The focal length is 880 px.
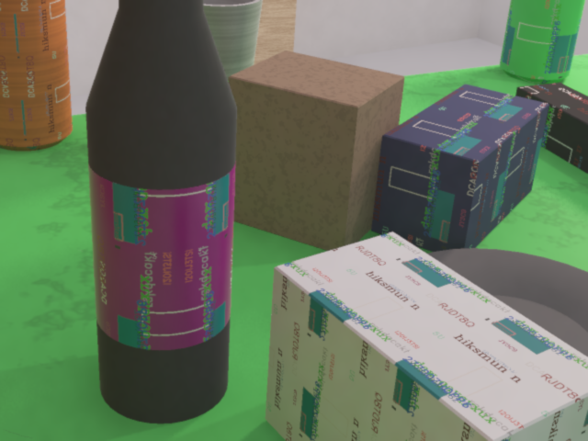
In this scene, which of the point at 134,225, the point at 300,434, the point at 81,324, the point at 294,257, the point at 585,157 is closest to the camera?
the point at 134,225

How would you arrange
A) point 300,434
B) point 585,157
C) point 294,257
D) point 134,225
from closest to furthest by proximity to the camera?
point 134,225, point 300,434, point 294,257, point 585,157

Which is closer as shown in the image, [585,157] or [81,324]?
[81,324]

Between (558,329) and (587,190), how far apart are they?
0.204 metres

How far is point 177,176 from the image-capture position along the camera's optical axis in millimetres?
335

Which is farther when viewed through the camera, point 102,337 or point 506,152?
point 506,152

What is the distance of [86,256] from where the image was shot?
51.3 cm

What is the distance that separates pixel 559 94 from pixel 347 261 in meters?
0.421

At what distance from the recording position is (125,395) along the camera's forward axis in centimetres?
38.5

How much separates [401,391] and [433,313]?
0.041 m

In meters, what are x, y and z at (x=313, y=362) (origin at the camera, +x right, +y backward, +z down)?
(0.008, -0.348, 0.056)

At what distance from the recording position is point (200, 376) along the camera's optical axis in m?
0.385

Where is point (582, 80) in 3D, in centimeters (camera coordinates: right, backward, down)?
(28.9, -87.9, -14.1)

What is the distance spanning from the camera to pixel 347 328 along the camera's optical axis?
323 mm

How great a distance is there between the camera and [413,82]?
841 millimetres

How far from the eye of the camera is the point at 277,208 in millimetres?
542

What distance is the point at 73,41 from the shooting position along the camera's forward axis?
9.198ft

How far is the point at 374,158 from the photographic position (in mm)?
533

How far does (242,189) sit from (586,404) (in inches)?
11.65

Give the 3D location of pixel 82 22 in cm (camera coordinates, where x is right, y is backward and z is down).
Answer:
(-67.5, -279.2, -63.1)

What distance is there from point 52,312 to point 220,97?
184 mm

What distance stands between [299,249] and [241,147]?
72mm
